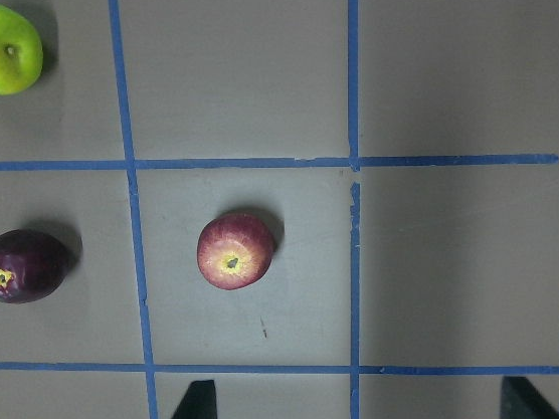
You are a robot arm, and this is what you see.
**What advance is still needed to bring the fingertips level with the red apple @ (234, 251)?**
approximately 285mm

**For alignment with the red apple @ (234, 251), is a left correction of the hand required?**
yes

